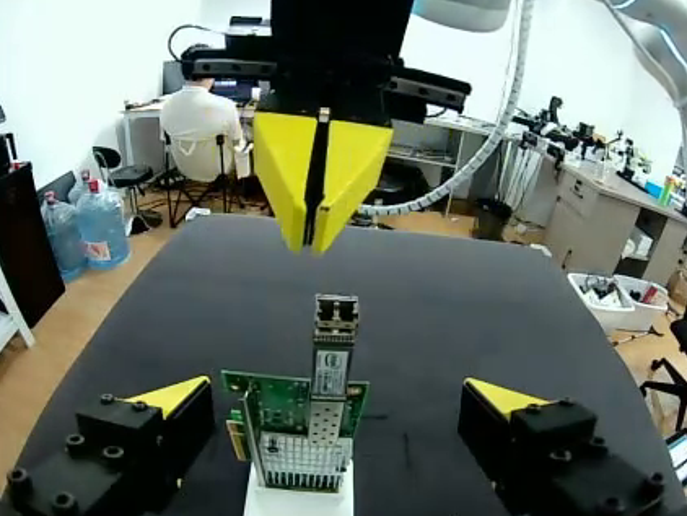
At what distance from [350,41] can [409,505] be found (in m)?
0.312

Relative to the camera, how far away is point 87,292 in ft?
4.590

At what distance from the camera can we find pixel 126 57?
6.387ft

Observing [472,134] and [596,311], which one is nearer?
[596,311]

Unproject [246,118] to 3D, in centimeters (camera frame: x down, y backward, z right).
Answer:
(-94.2, -210.2, -64.6)

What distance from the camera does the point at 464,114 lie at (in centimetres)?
258.5

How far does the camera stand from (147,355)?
0.307m

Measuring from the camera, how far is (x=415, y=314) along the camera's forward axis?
0.415m

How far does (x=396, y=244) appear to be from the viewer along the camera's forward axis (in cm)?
56.7

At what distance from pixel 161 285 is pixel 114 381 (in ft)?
0.535

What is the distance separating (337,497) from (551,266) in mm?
556

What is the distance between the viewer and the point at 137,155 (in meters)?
2.374

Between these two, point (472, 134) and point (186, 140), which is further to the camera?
point (472, 134)

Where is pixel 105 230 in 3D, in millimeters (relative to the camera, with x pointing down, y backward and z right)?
(-148, -1499, -1264)

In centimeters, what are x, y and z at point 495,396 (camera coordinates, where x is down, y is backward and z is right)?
(4.2, -9.0, 4.6)

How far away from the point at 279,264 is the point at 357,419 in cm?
34.8

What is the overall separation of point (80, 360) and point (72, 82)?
2.307 metres

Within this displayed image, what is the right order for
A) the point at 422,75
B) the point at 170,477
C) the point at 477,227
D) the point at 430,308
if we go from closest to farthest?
the point at 170,477, the point at 422,75, the point at 430,308, the point at 477,227

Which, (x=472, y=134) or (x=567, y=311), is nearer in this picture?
(x=567, y=311)

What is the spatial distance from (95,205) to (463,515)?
191.7 centimetres

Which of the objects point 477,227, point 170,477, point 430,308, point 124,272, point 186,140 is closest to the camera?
point 170,477

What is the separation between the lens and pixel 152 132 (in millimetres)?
2364

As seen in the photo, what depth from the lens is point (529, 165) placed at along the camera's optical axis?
7.146 ft
